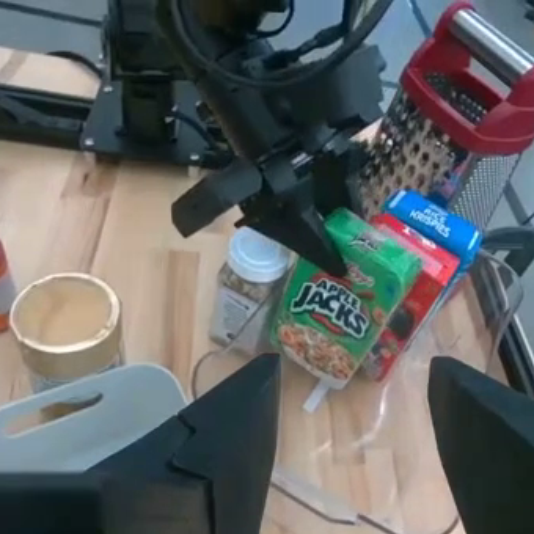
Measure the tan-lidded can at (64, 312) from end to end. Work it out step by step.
Actual size ≈ 6.2 cm
Edges: (53, 276), (85, 376)
Size in the image = √((85 - 53)² + (376 - 276)²) = 105 px
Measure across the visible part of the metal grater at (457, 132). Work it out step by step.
Actual size ≈ 11.7 cm
Edges: (393, 100), (517, 162)
Size in the image = √((517 - 393)² + (162 - 100)²) = 139 px
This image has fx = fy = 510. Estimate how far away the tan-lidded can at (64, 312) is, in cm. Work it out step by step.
Distance from the camera = focal length × actual size / size in the image = 510 × 6.2 / 105 = 30.1 cm
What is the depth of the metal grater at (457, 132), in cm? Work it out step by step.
Distance from the camera = focal length × actual size / size in the image = 510 × 11.7 / 139 = 42.9 cm
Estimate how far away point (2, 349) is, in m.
0.380
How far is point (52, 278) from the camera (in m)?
0.299
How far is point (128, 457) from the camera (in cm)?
6.3
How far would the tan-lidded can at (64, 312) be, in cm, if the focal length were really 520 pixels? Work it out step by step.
Distance from the camera = focal length × actual size / size in the image = 520 × 6.2 / 105 = 30.7 cm
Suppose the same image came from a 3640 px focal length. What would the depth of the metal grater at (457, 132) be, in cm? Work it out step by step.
Distance from the camera = focal length × actual size / size in the image = 3640 × 11.7 / 139 = 306.4 cm
